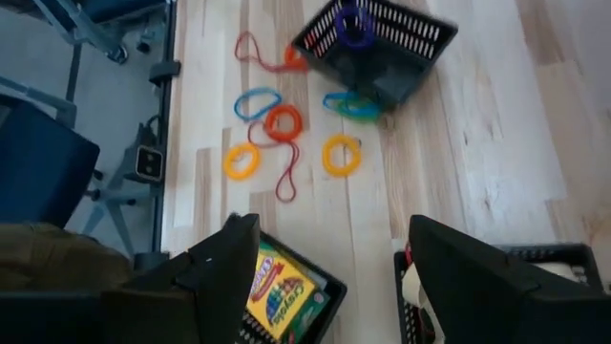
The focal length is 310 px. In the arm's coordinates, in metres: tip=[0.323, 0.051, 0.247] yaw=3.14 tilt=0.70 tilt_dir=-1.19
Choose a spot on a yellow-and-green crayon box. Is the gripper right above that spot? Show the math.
Yellow-and-green crayon box: pixel (277, 292)
Where the gripper would land: (385, 251)
Offset right in the picture ≈ -0.116 m
Offset up in the picture ≈ -0.043 m
Picture right, in the arm's axes = (cos(yaw), sin(yaw)) = (cos(3.14), sin(3.14)) = (-1.000, 0.002)
Picture up, in the arm's axes = (-sin(yaw), cos(yaw)) = (-0.002, -1.000)
Move = offset right * picture right + offset up * picture up = -0.116 * (-1.000, 0.002) + (-0.043) * (-0.002, -1.000) = (0.116, 0.043) m
Goal = tip + move = (0.323, 0.051) + (0.116, 0.043) = (0.439, 0.094) m
Length of the move = sqrt(0.116^2 + 0.043^2) = 0.124 m
Lined up (within 0.02 m)? 0.124 >= 0.02, so no
